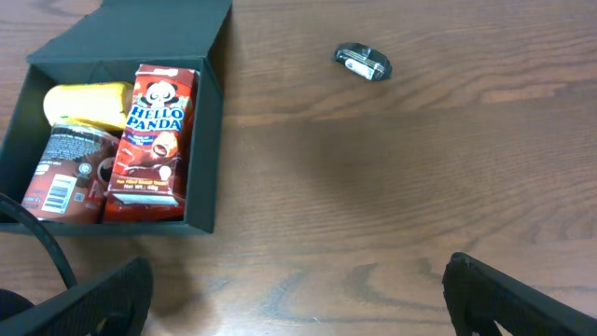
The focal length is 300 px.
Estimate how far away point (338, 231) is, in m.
0.343
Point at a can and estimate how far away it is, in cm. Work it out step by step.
Location: (65, 195)
Edge pixels: (57, 222), (87, 126)
Size in the image = sqrt((87 - 57)^2 + (222 - 126)^2) = 101 px
Physical size: about 10.1 cm
Depth = focal length * physical size / size in the image = 300 * 10.1 / 101 = 30.0 cm
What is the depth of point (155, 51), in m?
0.337
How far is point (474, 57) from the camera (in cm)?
41.7
